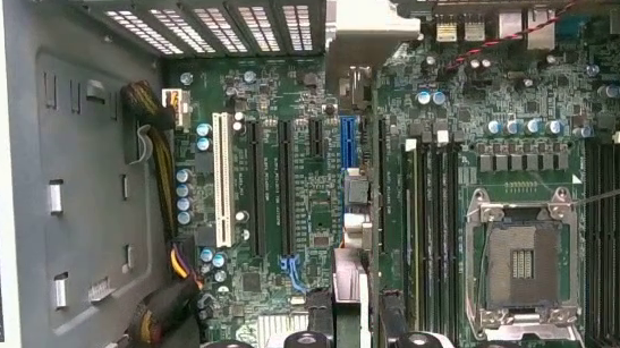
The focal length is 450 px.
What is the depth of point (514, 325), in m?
0.30
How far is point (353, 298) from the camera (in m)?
0.14
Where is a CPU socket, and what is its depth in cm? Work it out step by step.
Pixel: (520, 244)
Opposite edges: (521, 202), (521, 338)
Apparent span = 338 − 202 = 136 px
Physical span ≈ 9.0 cm
Depth = focal length × physical span / apparent span = 450 × 9.0 / 136 = 29.8 cm
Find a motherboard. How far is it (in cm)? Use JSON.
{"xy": [463, 170], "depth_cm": 30.2}
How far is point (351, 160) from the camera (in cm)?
29.3
